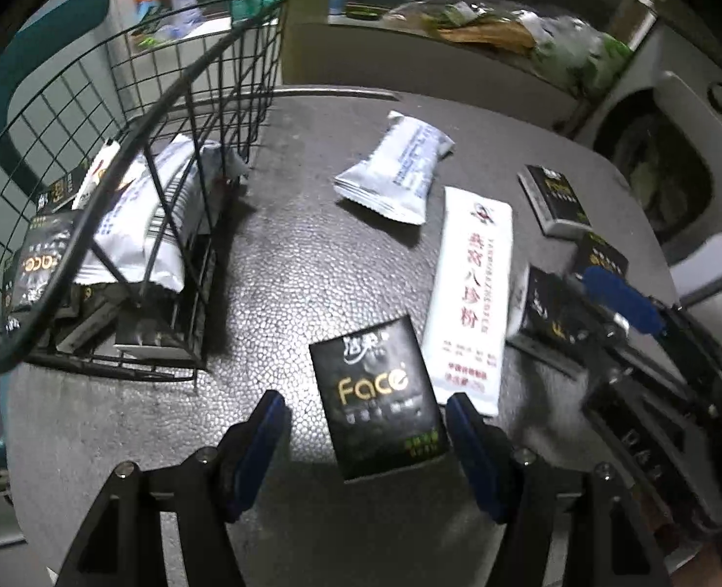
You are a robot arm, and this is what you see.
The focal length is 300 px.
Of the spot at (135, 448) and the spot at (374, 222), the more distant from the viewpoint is the spot at (374, 222).
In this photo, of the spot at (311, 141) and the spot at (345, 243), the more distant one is the spot at (311, 141).
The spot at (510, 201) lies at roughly 0.22 m from the camera.
